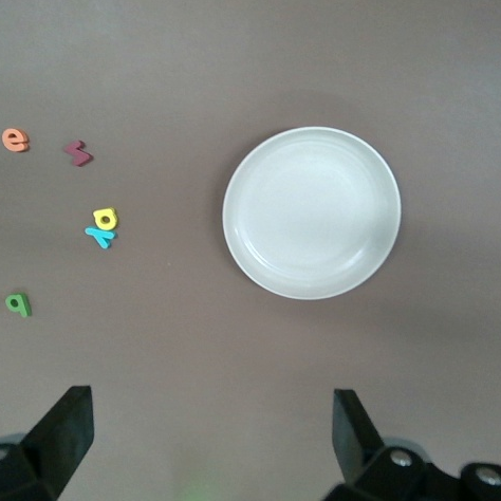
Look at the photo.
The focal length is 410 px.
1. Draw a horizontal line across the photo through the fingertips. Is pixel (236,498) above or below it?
Below
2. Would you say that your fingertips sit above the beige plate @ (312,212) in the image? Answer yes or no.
No
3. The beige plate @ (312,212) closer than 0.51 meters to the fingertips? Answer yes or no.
Yes
